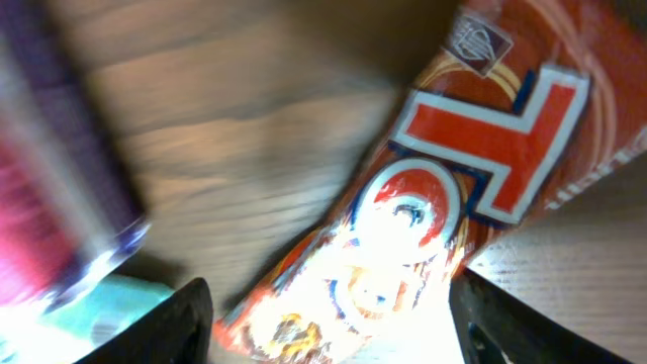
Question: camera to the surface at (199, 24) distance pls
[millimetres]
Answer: roughly 97 millimetres

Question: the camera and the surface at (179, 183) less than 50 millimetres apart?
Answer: no

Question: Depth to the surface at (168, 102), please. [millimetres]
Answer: roughly 113 millimetres

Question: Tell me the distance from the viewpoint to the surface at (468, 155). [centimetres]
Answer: roughly 8 centimetres

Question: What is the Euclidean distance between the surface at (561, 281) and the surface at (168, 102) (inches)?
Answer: roughly 5 inches

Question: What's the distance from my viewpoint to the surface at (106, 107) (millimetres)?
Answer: roughly 122 millimetres

